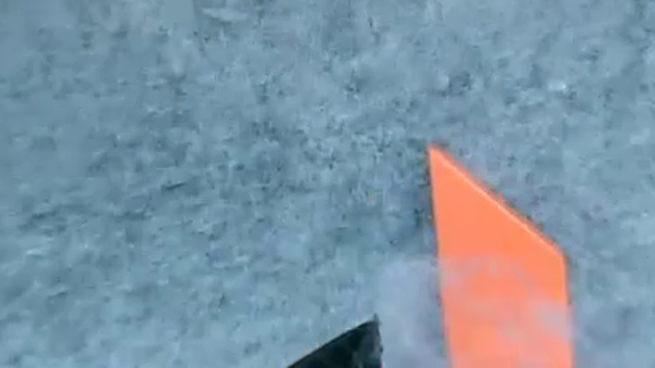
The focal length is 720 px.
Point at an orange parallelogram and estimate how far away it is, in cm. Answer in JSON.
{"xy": [506, 311], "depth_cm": 15.0}
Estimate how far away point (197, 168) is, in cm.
15.4
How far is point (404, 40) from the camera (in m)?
0.144
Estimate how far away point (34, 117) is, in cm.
15.6
